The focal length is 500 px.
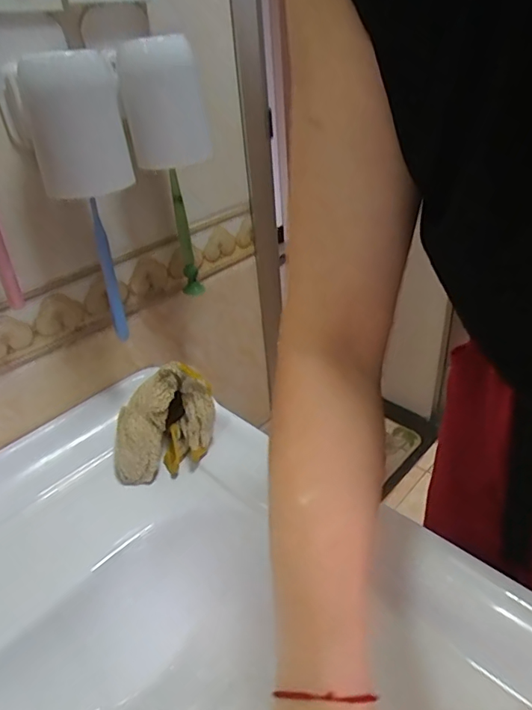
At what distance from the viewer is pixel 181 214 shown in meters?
0.52

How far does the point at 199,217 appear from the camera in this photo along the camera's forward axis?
58.2 centimetres

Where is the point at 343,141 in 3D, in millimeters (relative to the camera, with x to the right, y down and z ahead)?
(39, -107, 250)

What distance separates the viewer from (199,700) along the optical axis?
0.41 metres

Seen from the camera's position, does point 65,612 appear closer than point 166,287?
Yes

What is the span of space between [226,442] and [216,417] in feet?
0.09

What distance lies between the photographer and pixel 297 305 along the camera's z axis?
0.31 meters

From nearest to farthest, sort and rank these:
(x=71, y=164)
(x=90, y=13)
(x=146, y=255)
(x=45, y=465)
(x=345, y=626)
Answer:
(x=345, y=626) < (x=71, y=164) < (x=90, y=13) < (x=45, y=465) < (x=146, y=255)

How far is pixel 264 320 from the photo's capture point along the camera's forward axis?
73.4 cm

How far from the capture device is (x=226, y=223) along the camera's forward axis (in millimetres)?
618

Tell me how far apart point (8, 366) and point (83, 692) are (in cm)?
28.8

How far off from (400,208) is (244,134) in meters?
0.38

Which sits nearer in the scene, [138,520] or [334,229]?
[334,229]

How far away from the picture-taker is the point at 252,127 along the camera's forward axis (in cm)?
59.3

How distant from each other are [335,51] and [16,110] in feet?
0.96

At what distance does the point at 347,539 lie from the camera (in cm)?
27.6

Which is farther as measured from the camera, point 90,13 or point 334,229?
point 90,13

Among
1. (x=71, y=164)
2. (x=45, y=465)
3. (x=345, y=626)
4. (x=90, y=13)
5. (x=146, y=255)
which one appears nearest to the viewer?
(x=345, y=626)

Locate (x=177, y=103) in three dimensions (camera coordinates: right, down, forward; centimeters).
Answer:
(-7.5, -21.3, 42.0)

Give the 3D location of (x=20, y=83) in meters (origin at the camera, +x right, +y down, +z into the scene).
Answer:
(-0.189, -0.209, 0.382)

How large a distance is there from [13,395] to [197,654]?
0.30 meters

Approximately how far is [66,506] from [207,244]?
33.3 cm

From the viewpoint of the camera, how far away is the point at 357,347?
1.014ft
